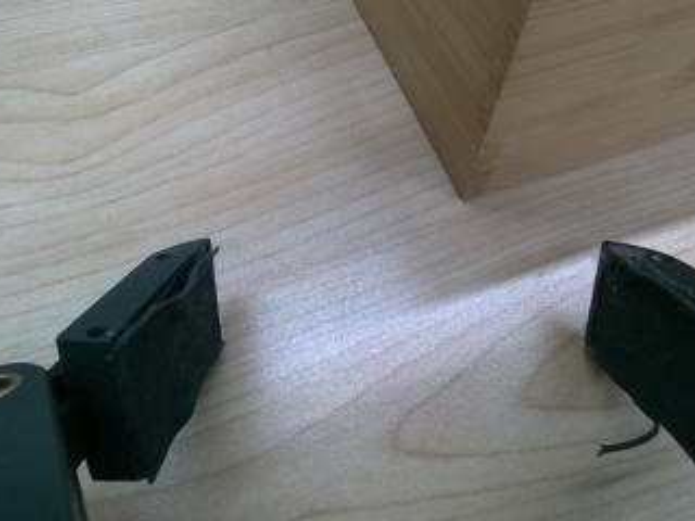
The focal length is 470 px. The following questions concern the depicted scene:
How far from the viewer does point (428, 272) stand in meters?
0.109

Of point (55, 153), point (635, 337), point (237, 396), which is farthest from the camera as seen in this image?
point (55, 153)

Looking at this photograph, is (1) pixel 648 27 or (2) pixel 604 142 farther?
(2) pixel 604 142

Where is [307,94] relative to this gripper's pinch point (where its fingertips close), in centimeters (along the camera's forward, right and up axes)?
(2.3, -2.3, 4.9)

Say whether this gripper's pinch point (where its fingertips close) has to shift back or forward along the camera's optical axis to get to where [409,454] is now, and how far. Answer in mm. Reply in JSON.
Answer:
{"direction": "back", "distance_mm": 20}

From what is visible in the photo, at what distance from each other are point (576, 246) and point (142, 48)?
5.34 inches

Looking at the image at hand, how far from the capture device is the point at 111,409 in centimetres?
6.1

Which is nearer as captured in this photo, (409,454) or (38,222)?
(409,454)

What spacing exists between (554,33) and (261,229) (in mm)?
73

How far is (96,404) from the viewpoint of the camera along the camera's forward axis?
0.201ft

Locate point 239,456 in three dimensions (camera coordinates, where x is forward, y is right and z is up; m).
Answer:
(0.093, -0.021, -0.039)

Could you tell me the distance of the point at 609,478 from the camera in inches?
3.50

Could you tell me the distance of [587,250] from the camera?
110 mm

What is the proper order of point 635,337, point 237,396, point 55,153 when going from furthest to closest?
point 55,153
point 237,396
point 635,337

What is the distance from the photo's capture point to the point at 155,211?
0.118m

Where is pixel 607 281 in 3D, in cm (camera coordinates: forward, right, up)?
(8.3, 4.6, -0.4)

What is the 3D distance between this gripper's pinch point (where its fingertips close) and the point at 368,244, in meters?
0.009

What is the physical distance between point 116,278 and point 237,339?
34 mm

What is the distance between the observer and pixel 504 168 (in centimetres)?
10.9

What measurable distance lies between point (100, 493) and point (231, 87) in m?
0.105

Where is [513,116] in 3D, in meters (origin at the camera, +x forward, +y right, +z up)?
(0.092, 0.033, 0.028)

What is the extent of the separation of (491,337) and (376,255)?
0.104 feet

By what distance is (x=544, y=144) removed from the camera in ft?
0.344

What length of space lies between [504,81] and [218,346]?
0.249 feet

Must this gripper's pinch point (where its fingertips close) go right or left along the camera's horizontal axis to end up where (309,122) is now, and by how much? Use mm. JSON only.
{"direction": "left", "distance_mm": 22}

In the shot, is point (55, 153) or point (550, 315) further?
point (55, 153)

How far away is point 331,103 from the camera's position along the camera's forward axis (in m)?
0.132
